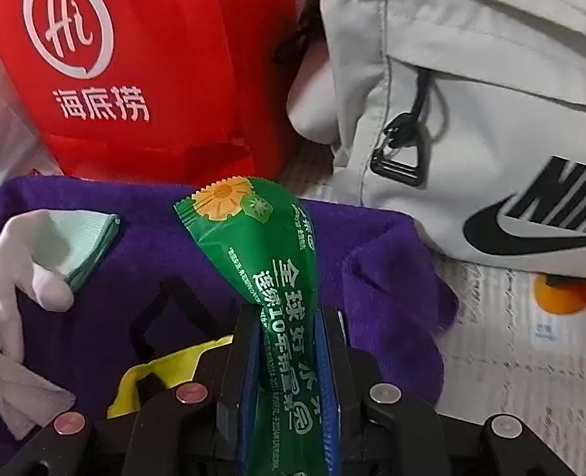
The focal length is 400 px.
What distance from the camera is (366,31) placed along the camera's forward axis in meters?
0.19

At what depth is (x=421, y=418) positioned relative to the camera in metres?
0.07

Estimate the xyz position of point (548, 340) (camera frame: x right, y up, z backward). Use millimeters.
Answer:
(160, -67, -207)

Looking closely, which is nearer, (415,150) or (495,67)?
(495,67)

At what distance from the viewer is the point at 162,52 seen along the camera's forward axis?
0.664 feet

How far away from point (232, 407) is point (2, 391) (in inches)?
8.39

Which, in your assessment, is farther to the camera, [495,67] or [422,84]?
[422,84]

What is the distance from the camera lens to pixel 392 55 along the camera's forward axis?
0.19 m

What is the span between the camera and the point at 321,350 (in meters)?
0.10

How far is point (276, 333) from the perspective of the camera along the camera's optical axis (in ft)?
0.35

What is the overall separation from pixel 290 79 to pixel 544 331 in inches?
9.74

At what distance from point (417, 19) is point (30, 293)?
11.69 inches

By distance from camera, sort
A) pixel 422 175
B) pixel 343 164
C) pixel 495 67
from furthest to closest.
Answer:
pixel 343 164 > pixel 422 175 > pixel 495 67

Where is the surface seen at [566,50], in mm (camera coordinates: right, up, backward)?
(137, 90, -147)

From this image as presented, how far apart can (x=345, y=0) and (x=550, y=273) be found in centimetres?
21.1

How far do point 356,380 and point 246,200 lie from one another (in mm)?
69

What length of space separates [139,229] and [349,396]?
24.1cm

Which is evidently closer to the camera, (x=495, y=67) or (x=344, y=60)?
(x=495, y=67)

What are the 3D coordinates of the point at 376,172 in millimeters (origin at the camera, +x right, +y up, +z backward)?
(47, 37, -220)

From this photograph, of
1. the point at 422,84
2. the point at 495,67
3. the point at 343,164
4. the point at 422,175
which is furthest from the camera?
the point at 343,164

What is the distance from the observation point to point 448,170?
198 millimetres

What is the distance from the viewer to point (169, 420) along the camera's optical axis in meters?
0.07

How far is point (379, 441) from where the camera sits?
0.220 ft
